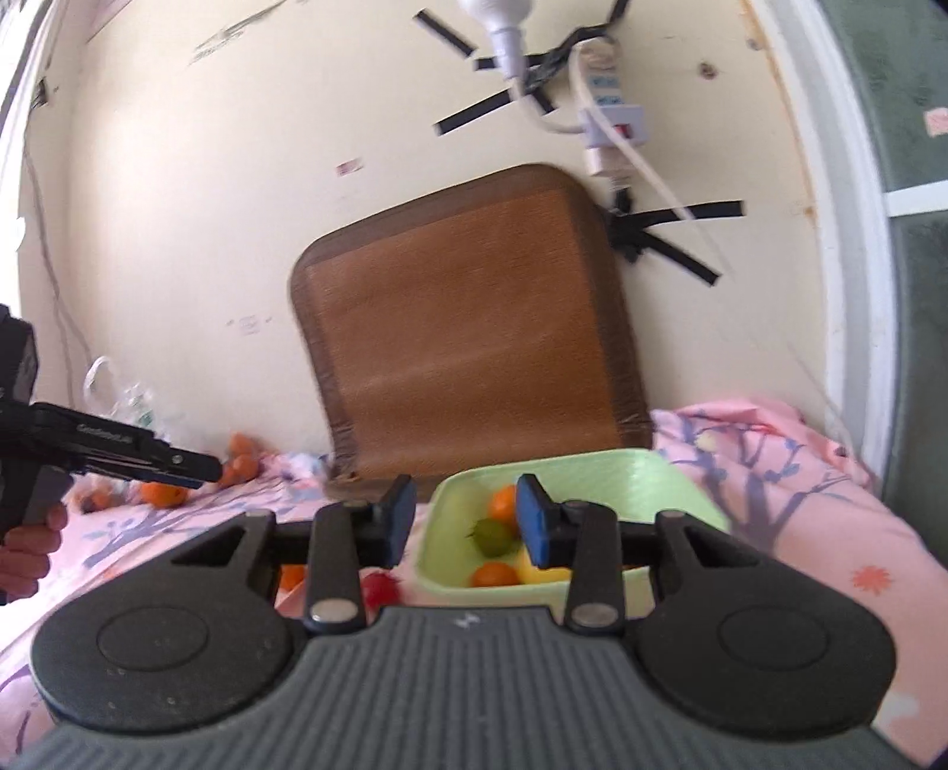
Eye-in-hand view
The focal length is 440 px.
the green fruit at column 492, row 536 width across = 2.6 cm
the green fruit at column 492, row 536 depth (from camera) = 30.0 cm
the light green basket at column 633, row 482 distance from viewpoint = 33.1 cm
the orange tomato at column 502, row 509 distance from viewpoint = 32.1 cm
